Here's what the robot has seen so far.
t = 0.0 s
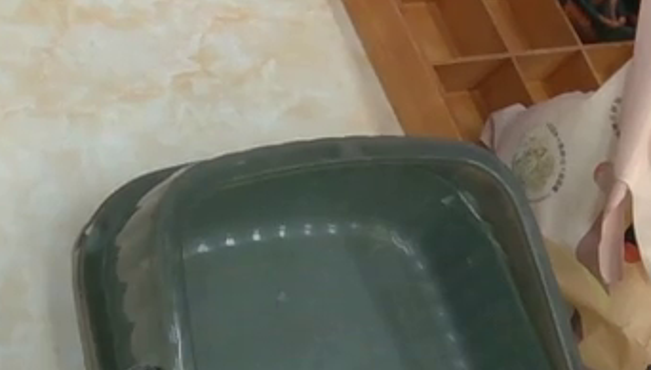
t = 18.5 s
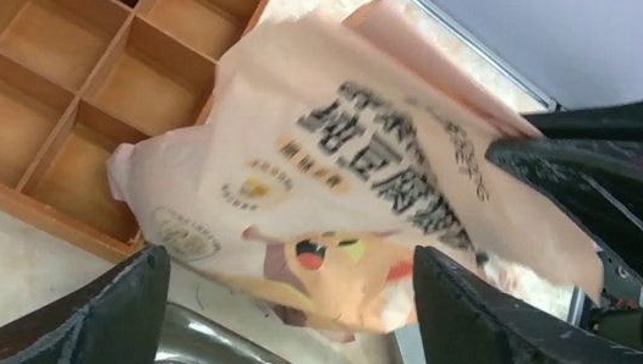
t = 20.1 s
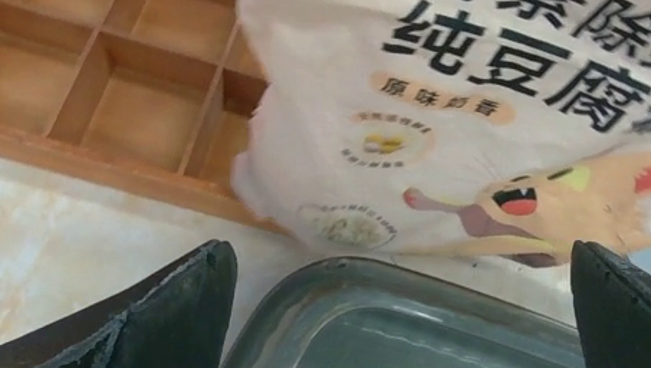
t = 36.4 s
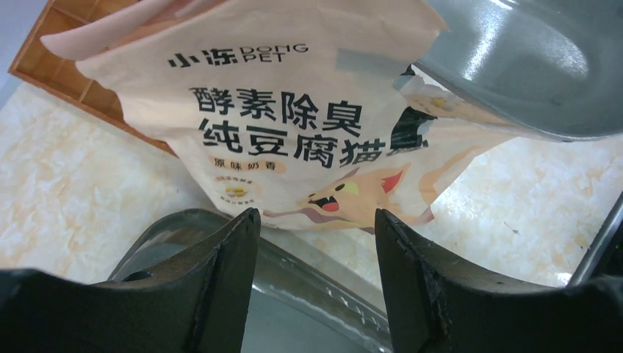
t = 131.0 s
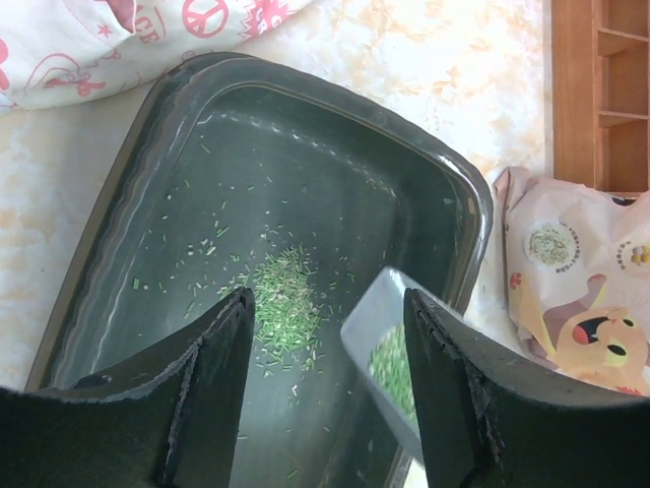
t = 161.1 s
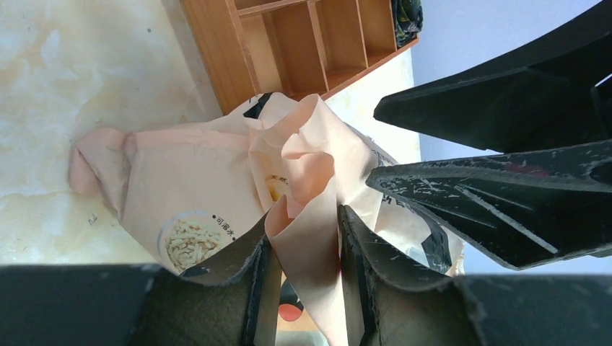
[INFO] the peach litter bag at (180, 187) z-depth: 187 millimeters
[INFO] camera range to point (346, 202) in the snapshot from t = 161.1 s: 150 millimeters
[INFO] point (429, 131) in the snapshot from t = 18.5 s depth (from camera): 212 millimeters
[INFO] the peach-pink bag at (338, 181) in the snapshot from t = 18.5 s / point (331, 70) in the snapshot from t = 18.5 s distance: 71 millimeters
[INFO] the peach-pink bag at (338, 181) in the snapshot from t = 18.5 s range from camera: 261 millimeters
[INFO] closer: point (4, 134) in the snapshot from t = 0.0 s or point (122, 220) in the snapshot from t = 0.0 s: point (122, 220) in the snapshot from t = 0.0 s
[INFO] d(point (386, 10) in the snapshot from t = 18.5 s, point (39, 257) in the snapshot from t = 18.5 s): 319 millimeters
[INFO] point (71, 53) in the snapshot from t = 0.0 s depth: 517 millimeters
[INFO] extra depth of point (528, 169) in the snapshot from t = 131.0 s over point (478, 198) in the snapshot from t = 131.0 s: 149 millimeters
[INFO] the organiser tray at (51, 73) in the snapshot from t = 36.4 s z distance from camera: 385 millimeters
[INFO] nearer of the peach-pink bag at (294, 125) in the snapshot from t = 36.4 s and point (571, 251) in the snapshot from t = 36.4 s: the peach-pink bag at (294, 125) in the snapshot from t = 36.4 s
